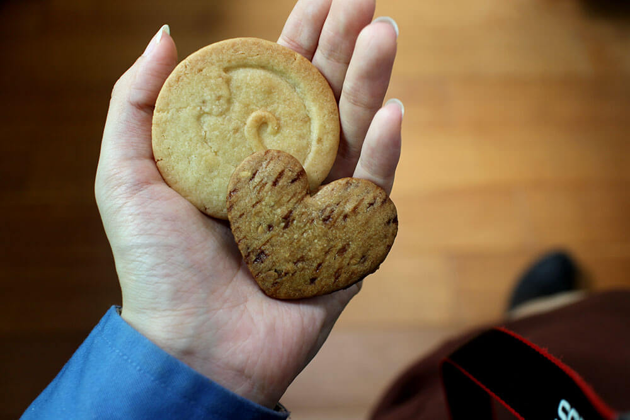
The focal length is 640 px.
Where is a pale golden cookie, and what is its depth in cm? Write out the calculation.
Position in the image: (240, 117)
Edges: (154, 146), (330, 88)
Apparent size = √((330 - 154)² + (146 - 88)²) = 185 px
True size ≈ 7.2 cm
Depth = focal length · true size / apparent size = 640 · 7.2 / 185 = 24.9 cm
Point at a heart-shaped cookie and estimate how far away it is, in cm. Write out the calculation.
Position in the image: (307, 227)
Edges: (227, 200), (386, 254)
Apparent size = √((386 - 227)² + (254 - 200)²) = 168 px
True size ≈ 6.2 cm
Depth = focal length · true size / apparent size = 640 · 6.2 / 168 = 23.6 cm
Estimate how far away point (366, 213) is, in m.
0.239
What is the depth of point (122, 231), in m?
0.235
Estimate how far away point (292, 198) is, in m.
0.237
